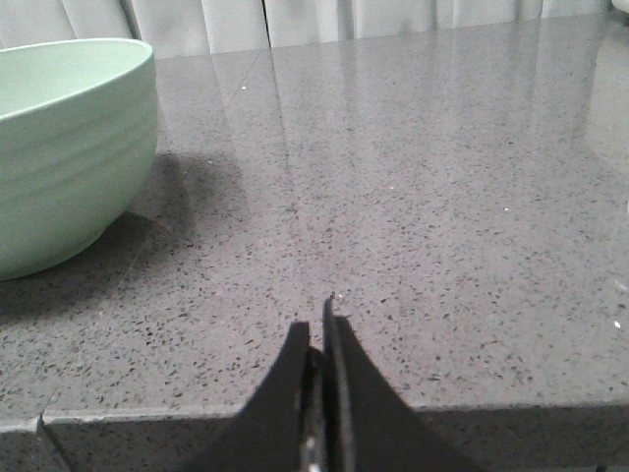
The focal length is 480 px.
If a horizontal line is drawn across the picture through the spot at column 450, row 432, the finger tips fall above it.
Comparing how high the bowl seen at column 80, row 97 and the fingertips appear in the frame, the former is higher.
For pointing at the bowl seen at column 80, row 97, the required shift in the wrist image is up.
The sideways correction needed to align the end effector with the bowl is 4.0 in left.
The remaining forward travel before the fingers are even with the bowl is 4.4 in.
